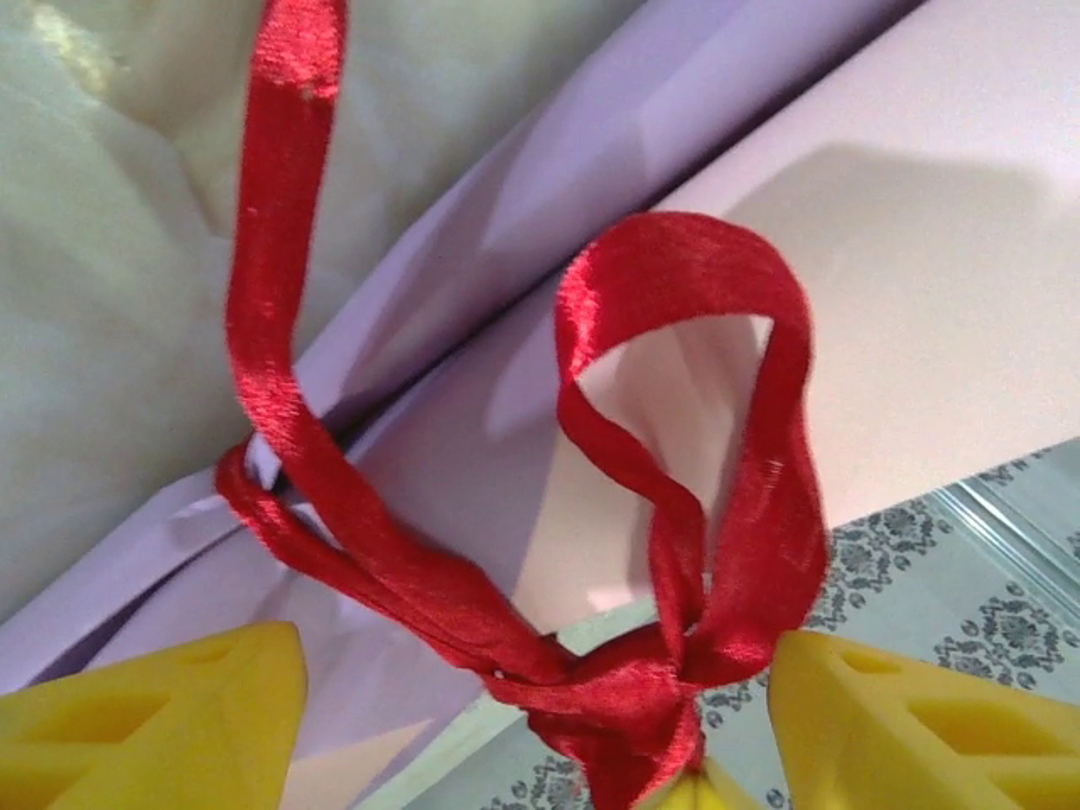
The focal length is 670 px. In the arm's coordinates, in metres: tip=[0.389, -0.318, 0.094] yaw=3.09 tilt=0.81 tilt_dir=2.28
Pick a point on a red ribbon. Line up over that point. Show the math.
Red ribbon: pixel (613, 707)
Where the gripper would land: (433, 509)
Error right in the picture ≈ 0.011 m
Error up in the picture ≈ -0.035 m
Picture right, in the arm's axes = (cos(yaw), sin(yaw)) = (cos(3.09), sin(3.09)) = (-0.999, 0.052)
Picture up, in the arm's axes = (-sin(yaw), cos(yaw)) = (-0.052, -0.999)
Move = error right × picture right + error up × picture up = 0.011 × (-0.999, 0.052) + (-0.035) × (-0.052, -0.999) = (-0.009, 0.036) m
New position = tip + move = (0.389, -0.318) + (-0.009, 0.036) = (0.380, -0.282) m
Distance to move = √((-0.009)² + 0.036²) = 0.037 m
Lined up before moving (within 0.02 m)? 0.037 ≥ 0.02, so no
